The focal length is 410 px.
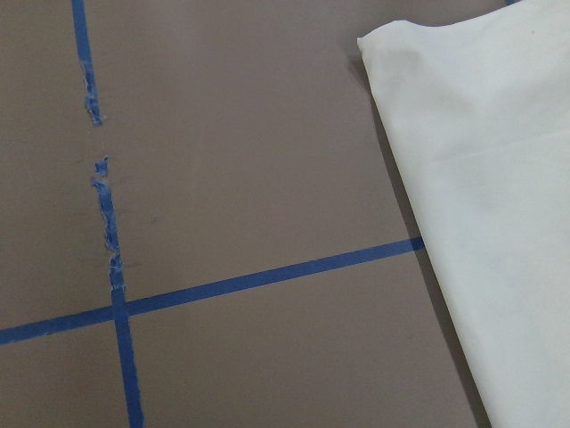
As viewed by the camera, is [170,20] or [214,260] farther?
[170,20]

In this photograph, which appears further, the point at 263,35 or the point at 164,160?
the point at 263,35

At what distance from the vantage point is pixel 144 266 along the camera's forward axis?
301 mm

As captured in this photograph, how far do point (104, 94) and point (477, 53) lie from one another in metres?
0.330

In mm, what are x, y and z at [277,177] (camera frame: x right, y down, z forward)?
(-6, -31, 329)

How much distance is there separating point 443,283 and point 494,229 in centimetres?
6.5

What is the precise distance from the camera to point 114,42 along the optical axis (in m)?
0.343

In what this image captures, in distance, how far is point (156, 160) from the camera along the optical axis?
1.056 feet

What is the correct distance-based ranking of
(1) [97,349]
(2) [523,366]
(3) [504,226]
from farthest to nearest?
(3) [504,226] > (2) [523,366] > (1) [97,349]

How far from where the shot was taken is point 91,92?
33.0cm

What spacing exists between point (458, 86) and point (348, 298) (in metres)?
0.214

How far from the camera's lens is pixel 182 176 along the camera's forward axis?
0.321 metres

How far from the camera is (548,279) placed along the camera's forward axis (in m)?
0.333

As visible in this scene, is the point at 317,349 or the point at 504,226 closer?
the point at 317,349

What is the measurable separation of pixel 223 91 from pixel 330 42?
107 mm

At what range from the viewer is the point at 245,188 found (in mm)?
324

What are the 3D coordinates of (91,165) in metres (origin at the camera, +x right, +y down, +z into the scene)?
(-0.148, -0.039, 0.315)

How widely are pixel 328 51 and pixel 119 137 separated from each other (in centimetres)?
19.1

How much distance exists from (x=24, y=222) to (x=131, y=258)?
0.267 feet

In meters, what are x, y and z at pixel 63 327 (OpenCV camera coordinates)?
(-0.153, 0.077, 0.285)

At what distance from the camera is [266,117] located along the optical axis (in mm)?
342

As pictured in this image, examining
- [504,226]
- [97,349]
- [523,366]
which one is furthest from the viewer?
[504,226]

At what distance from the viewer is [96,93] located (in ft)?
1.083
